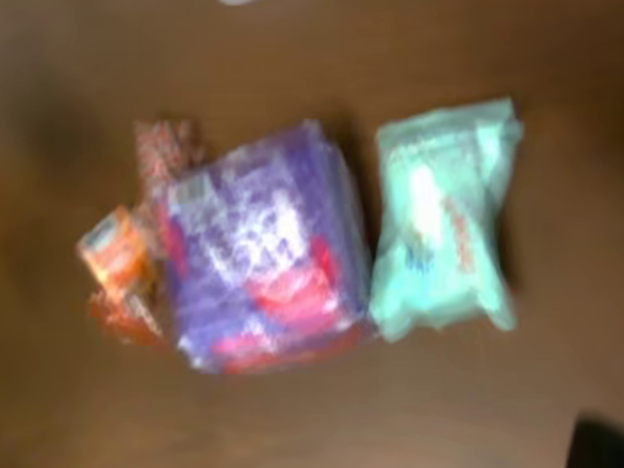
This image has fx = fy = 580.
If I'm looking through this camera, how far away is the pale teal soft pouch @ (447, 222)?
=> 0.325 m
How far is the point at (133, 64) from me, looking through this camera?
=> 0.511 m
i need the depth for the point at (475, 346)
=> 0.339 m
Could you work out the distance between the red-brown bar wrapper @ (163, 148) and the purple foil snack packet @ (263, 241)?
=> 0.162 m
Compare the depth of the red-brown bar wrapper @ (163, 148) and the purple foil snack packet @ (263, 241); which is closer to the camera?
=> the purple foil snack packet
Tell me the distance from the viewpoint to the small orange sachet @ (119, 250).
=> 0.429 m
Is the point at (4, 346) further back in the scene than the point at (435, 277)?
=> yes
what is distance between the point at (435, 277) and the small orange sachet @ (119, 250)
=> 0.240 m
